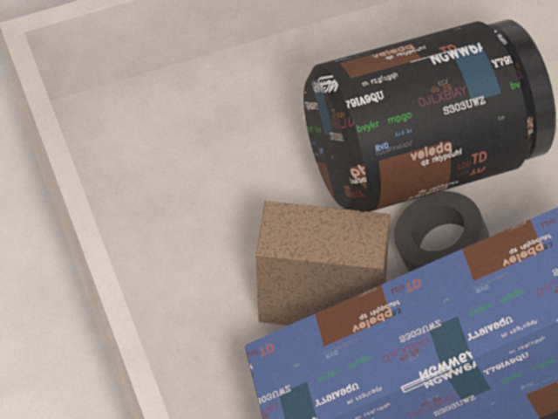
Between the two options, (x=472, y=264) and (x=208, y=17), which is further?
(x=208, y=17)

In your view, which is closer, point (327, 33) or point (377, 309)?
point (377, 309)

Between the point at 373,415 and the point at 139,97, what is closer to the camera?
the point at 373,415

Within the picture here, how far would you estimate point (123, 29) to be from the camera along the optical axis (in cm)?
119.5

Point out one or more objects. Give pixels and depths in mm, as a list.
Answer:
- box [316,258]: 1070 mm
- jar [429,113]: 1062 mm

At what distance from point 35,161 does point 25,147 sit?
0.50 inches

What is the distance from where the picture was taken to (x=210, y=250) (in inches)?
45.74

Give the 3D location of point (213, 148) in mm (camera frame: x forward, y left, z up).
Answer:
(1204, 41, 38)

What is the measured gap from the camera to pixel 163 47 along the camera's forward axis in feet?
4.01

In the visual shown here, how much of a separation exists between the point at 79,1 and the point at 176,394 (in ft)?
0.82

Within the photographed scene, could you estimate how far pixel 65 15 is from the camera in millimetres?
1172

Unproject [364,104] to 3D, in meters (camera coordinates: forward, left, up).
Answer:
(1.057, -0.047, 0.057)

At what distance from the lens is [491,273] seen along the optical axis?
101.0 cm

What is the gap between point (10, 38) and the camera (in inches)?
45.75

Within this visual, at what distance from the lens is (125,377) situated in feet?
3.48

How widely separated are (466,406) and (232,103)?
29.8cm

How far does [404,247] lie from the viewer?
113.6cm

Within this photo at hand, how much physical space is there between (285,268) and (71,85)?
0.22 meters
